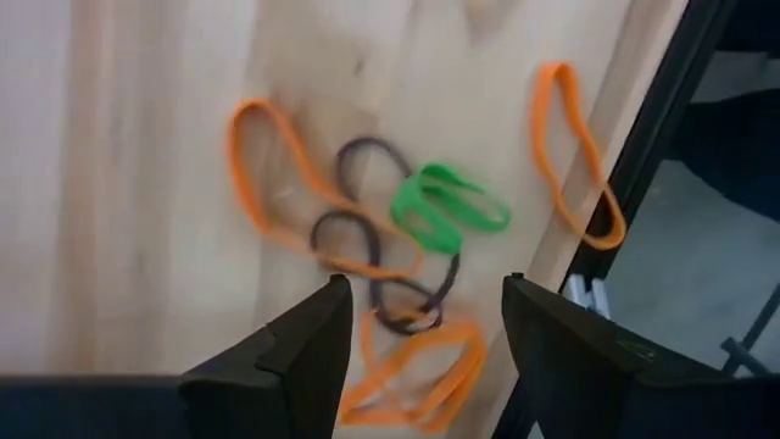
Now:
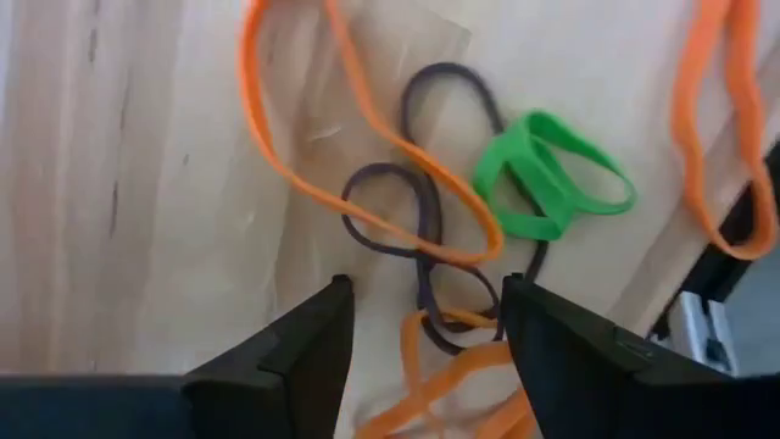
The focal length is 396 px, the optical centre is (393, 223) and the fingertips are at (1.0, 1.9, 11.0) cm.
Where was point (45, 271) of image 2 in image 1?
[90, 306]
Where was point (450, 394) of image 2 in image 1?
[401, 372]
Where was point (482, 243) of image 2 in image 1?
[410, 260]
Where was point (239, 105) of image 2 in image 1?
[223, 180]
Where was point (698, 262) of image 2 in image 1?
[576, 254]
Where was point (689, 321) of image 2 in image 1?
[575, 298]
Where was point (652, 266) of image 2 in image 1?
[540, 261]
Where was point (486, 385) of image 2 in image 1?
[429, 362]
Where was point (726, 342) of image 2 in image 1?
[604, 308]
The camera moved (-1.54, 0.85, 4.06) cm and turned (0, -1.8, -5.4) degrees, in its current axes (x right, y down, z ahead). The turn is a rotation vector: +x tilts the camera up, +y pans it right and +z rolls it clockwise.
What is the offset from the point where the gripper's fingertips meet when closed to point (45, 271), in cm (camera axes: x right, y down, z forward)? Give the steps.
Same point in image 1: (90, 306)
Lens distortion: small
With the camera's turn undone = (90, 306) rotated by (0, 1.8, 5.4) degrees = (103, 276)
Parallax in x = 103 - 45 = 58 px
Pixels from centre = 103 - 393 = -290 px
Depth = (focal length * move right - pixels from centre * move ahead) / parallax = (396 * (-1.54) - (-290) * 4.06) / 58 = (-609.84 - (-1177.4)) / 58 = 567.56 / 58 = 9.8 cm
Right of the camera ~ -8.8 cm
Down from the camera ~ 1.2 cm
Offset = (right, down, depth) - fingertips = (-8.8, 1.2, 9.8) - (1.0, 1.9, 11.0) = (-9.8, -0.7, -1.2) cm
If I closed now, would that point be between the fingertips? no
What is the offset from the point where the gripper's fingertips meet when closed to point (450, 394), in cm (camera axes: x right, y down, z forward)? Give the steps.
Same point in image 1: (401, 372)
Lens distortion: small
With the camera's turn undone = (401, 372) rotated by (0, 1.8, 5.4) degrees = (399, 373)
Parallax in x = 399 - 450 = -51 px
Pixels from centre = 399 - 393 = 6 px
Depth = (focal length * move right - pixels from centre * move ahead) / parallax = (396 * (-1.54) - 6 * 4.06) / (-51) = (-609.84 - 24.36) / (-51) = -634.2 / (-51) = 12.4 cm
Right of the camera = (x - centre x) * depth / focal length = (450 - 393) * 12.4 / 396 = 1.8 cm
Down from the camera = (y - centre y) * depth / focal length = (394 - 223) * 12.4 / 396 = 5.4 cm
Offset = (right, down, depth) - fingertips = (1.8, 5.4, 12.4) - (1.0, 1.9, 11.0) = (0.8, 3.5, 1.4) cm
If I closed now, would that point be between the fingertips? no
